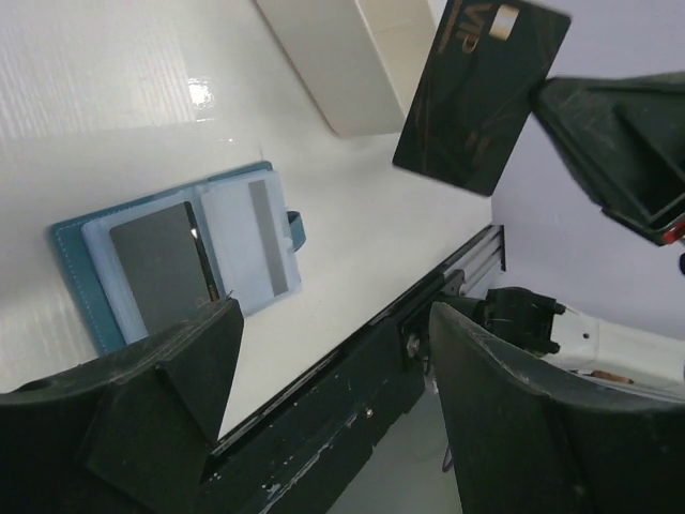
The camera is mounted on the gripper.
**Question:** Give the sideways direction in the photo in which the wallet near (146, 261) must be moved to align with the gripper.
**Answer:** right

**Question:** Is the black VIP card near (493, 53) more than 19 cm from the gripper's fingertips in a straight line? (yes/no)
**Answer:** No.

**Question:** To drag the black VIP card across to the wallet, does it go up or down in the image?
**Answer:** down

